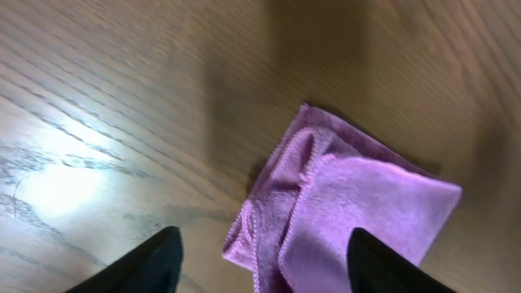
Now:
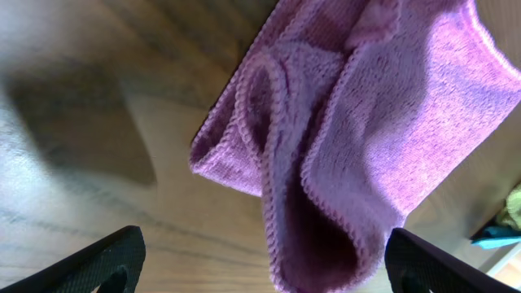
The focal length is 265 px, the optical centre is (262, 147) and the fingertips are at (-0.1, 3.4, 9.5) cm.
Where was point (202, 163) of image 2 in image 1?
[228, 252]
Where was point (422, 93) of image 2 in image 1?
[358, 206]
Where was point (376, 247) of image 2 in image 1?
out of view
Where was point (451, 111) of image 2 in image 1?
[388, 215]
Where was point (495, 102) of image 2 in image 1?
[431, 205]
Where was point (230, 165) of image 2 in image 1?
[244, 254]
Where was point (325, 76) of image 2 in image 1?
[288, 204]
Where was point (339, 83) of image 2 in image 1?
[296, 207]
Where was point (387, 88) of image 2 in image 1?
[330, 204]
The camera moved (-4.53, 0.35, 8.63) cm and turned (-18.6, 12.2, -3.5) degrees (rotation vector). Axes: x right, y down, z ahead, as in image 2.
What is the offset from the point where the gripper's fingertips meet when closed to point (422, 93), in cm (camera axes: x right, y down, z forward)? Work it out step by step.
Match in image 1: (358, 206)
Lens distortion: small
Corrected for the turn = (358, 206) rotated by (18.6, -12.2, 3.5) degrees = (295, 122)
Disparity in x = 295 - 422 = -127 px
Pixels from centre = 295 - 262 = 33 px
Depth = (focal length * move right - pixels from centre * move ahead) / disparity = (265 * (-4.53) - 33 * 8.63) / (-127) = (-1200.45 - 284.79) / (-127) = -1485.24 / (-127) = 11.7 cm
Right of the camera = (x - centre x) * depth / focal length = (422 - 262) * 11.7 / 265 = 7.1 cm
Down from the camera = (y - centre y) * depth / focal length = (93 - 147) * 11.7 / 265 = -2.4 cm
Offset = (right, down, depth) - fingertips = (7.1, -2.4, 11.7) - (-0.1, 3.4, 9.5) = (7.2, -5.8, 2.2) cm
Between the fingers? no
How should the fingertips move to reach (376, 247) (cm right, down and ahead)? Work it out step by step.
Match in image 1: out of view, so can't triangulate
Estimated depth ≈ 8.6 cm
Right of the camera = (x - centre x) * depth / focal length = (376 - 262) * 8.6 / 265 = 3.7 cm
Down from the camera = (y - centre y) * depth / focal length = (247 - 147) * 8.6 / 265 = 3.2 cm
Offset = (right, down, depth) - fingertips = (3.7, 3.2, 8.6) - (-0.1, 3.4, 9.5) = (3.8, -0.2, -0.9) cm
Between the fingers? maybe
